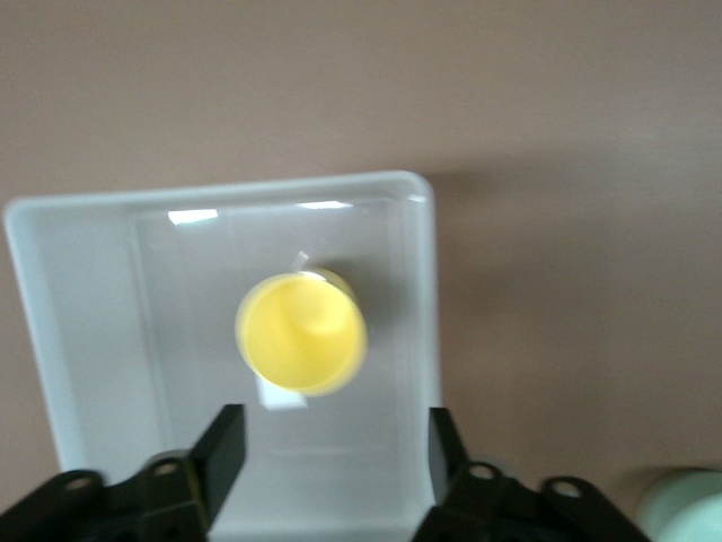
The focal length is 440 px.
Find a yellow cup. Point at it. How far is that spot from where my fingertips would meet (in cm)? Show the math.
Where the fingertips would meet: at (337, 441), depth: about 16.4 cm
Yellow cup: at (299, 322), depth: about 34.3 cm
Forward = object depth - fingertip depth = 34.3 - 16.4 = 17.9 cm
Right of the fingertips: about -4.0 cm
Down from the fingertips: about -2.6 cm
Total distance = sqrt(forward^2 + right^2 + down^2) = sqrt(17.9^2 + (-4.0)^2 + (-2.6)^2) = 18.5 cm
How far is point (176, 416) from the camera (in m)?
0.37
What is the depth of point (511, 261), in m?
0.34
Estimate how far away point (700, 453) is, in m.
0.36
